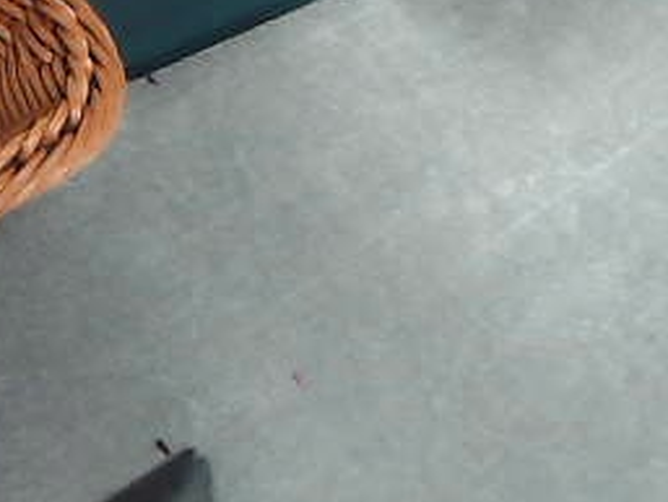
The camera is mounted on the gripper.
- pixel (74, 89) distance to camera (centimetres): 32
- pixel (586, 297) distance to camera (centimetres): 40
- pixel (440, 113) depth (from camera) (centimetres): 42
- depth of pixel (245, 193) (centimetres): 39
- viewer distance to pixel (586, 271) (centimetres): 41
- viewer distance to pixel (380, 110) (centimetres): 41
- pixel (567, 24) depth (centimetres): 45
